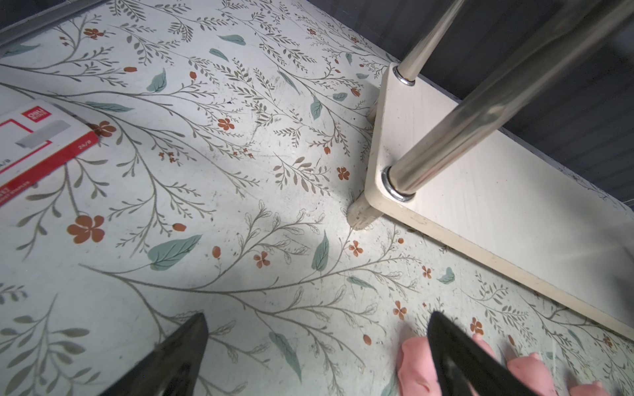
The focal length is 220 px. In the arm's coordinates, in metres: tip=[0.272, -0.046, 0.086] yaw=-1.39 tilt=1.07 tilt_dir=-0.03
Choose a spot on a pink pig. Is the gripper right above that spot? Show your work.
Pink pig: at (527, 367)
Where the gripper would land: (275, 336)
Offset right in the image ≈ 0.228 m
Offset up in the image ≈ -0.021 m
Image right, in the arm's axes = (cos(yaw), sin(yaw)) = (cos(-1.39), sin(-1.39)) = (0.180, -0.984)
Image up, in the arm's axes = (-sin(yaw), cos(yaw)) = (0.984, 0.180)
Move = offset right · image right + offset up · image up = 0.228 · (0.180, -0.984) + (-0.021) · (0.984, 0.180) = (0.020, -0.228) m
Target = tip + move = (0.272, -0.046) + (0.020, -0.228) = (0.292, -0.274) m
Length of the move = √(0.020² + (-0.228)²) = 0.229 m
Lined up (within 0.02 m)? 0.229 ≥ 0.02, so no
